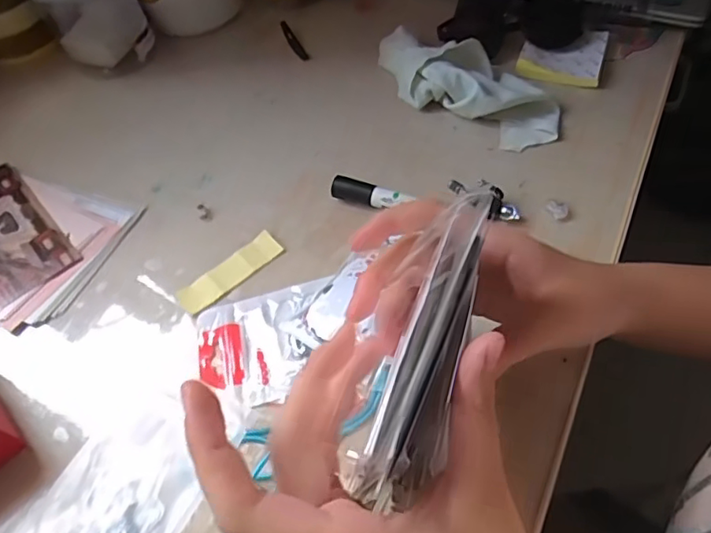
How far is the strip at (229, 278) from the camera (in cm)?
41.3
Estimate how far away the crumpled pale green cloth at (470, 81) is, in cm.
50.3
